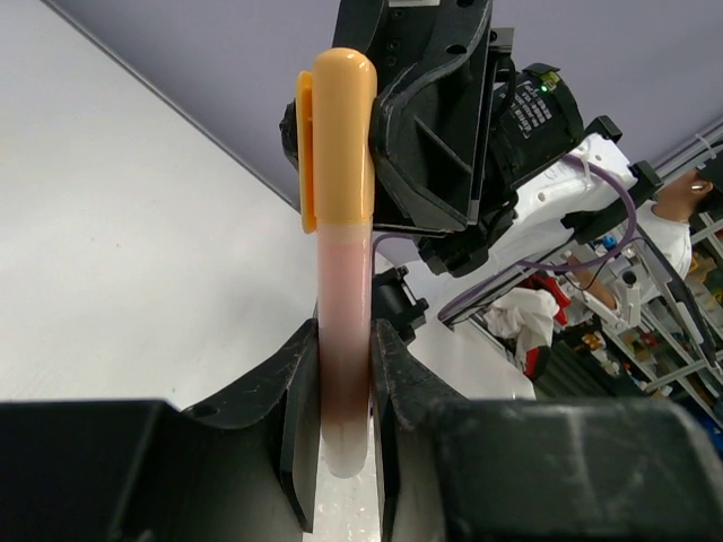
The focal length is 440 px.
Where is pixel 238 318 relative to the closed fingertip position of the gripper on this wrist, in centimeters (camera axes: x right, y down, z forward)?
(-13.9, 3.2, 35.9)

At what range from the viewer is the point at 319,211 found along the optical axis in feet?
0.36

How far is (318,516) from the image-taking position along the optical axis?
0.09m

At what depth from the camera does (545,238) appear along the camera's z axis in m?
0.47

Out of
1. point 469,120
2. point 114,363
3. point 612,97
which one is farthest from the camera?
point 612,97

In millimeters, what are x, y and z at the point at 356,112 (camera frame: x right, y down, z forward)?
(-2, -38, 101)

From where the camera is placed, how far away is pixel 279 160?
74.9 cm

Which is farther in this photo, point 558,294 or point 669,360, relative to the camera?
point 669,360

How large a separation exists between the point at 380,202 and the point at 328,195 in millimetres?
72

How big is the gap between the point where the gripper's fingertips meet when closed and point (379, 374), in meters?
0.05

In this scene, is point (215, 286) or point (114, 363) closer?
point (114, 363)

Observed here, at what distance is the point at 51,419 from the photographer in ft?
0.11

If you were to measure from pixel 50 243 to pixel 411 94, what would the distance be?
0.41m

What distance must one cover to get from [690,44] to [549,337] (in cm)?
66.1

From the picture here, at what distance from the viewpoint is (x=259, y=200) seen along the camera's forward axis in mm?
676

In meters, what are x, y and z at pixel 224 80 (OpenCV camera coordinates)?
(-0.218, -0.305, 0.681)

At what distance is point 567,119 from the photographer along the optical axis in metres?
0.24

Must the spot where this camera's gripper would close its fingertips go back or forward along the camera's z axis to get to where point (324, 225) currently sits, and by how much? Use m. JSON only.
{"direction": "back", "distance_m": 0.037}

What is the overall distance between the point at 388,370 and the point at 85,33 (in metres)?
0.74

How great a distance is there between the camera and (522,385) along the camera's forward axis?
1.02 m

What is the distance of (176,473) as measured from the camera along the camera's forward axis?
33 millimetres

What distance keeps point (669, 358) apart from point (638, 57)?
408.0 centimetres

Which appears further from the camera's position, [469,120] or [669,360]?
[669,360]

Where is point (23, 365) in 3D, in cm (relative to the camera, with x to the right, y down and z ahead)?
(-25.5, 6.6, 32.6)

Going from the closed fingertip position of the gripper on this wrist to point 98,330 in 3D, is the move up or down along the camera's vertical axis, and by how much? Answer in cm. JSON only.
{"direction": "down", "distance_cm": 3.0}

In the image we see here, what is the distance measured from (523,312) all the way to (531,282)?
0.18m

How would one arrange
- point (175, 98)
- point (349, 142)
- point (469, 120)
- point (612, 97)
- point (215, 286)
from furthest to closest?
point (175, 98) → point (612, 97) → point (215, 286) → point (469, 120) → point (349, 142)
